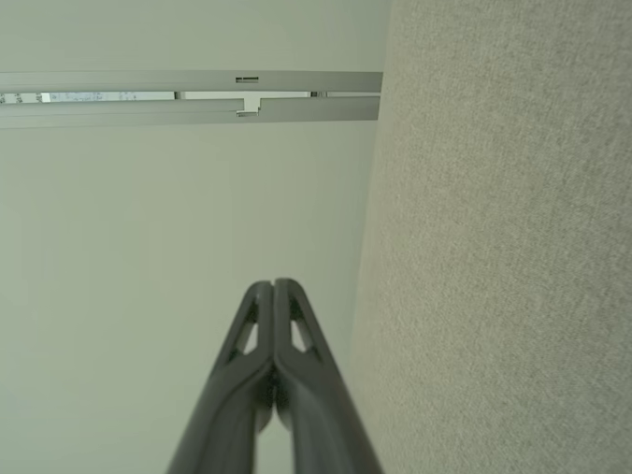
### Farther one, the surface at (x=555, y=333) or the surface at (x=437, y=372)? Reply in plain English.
The surface at (x=437, y=372) is further.

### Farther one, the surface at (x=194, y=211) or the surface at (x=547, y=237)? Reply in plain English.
The surface at (x=194, y=211) is further.

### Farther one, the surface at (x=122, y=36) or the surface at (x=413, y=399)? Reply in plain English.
The surface at (x=122, y=36) is further.

